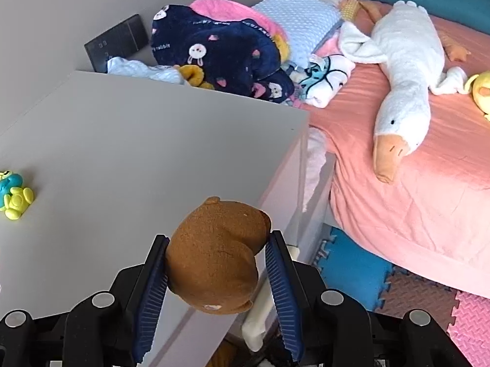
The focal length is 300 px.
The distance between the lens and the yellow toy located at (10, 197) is 30.1 cm.
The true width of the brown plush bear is 3.2 cm.
